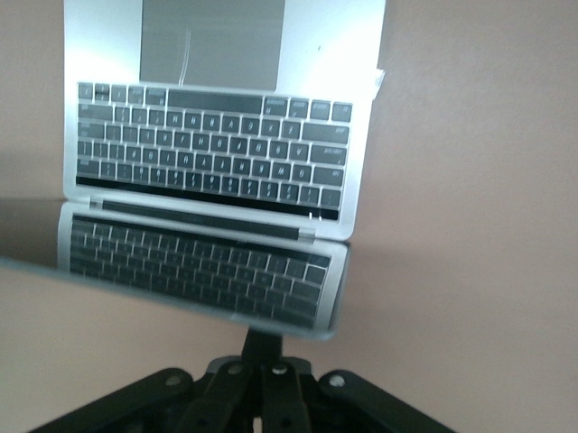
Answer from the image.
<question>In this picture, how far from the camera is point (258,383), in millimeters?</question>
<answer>Its depth is about 125 mm.</answer>
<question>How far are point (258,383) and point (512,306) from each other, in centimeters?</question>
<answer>It's about 26.7 cm.</answer>
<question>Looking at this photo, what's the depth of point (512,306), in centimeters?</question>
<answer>Estimated at 29.8 cm.</answer>
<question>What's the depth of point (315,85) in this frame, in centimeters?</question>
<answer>It's roughly 29.8 cm from the lens.</answer>
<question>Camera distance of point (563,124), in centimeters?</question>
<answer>Estimated at 27.3 cm.</answer>
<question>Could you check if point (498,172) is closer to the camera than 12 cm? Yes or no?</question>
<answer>no</answer>
